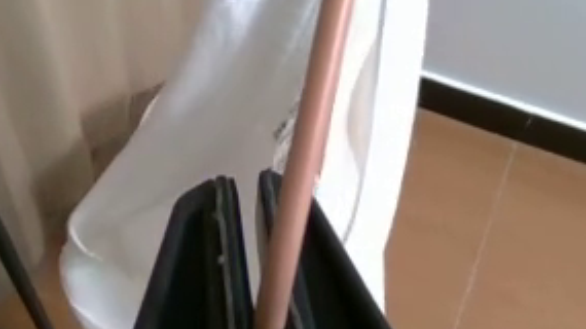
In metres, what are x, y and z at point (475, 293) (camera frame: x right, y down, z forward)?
(0.361, 0.262, 1.397)

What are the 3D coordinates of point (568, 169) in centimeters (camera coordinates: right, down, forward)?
(61.0, 1.7, 161.8)

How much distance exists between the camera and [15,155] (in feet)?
3.475

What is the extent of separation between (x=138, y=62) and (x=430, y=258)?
745mm

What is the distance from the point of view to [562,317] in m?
1.377

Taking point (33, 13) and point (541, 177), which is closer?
point (33, 13)

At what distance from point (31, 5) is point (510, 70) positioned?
3.403 feet

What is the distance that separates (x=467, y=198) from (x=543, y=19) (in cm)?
39.3

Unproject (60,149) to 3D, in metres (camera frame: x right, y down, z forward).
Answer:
(-0.431, -0.030, 1.195)

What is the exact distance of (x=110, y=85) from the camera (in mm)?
1332

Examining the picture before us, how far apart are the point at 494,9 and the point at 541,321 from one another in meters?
0.633

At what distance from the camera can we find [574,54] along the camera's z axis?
1.459 meters

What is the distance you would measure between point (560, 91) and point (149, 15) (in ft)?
2.898

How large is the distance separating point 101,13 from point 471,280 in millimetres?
897

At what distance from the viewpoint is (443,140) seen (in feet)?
5.464

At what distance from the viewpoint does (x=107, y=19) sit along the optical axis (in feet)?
3.979

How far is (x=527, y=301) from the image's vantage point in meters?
1.396

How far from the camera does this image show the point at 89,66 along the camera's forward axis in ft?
3.989

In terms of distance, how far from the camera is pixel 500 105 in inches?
63.34
